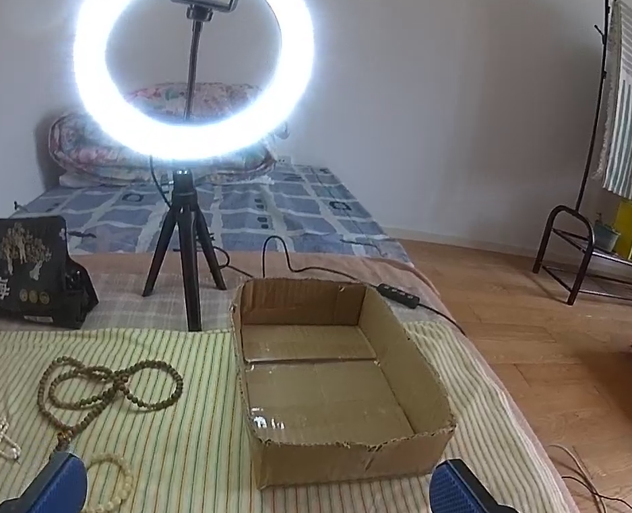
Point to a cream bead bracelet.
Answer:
(110, 484)

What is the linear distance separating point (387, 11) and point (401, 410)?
174.8 cm

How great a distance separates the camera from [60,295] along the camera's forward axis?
43.9cm

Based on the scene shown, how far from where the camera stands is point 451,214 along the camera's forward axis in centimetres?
200.5

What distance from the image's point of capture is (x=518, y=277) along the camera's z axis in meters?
1.793

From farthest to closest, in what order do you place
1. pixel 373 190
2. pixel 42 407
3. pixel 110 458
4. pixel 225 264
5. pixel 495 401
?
pixel 373 190 > pixel 225 264 > pixel 495 401 > pixel 42 407 > pixel 110 458

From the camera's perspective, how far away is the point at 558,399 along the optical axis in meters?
0.986

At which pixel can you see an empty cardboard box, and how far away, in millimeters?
(339, 386), 418 millimeters

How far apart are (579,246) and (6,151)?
2163 millimetres

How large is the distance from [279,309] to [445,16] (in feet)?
5.749

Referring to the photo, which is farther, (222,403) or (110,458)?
(222,403)

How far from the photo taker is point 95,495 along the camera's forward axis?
0.251 metres

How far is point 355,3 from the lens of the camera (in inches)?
61.61

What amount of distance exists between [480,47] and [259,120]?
1.722m

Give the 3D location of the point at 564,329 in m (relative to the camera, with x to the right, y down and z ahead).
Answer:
(0.980, 0.230, 1.391)

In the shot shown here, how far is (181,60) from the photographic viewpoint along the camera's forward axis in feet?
5.059

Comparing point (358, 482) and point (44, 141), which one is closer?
point (358, 482)

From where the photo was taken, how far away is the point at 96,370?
37.4cm

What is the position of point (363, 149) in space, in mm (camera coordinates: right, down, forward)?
(221, -489, 1832)
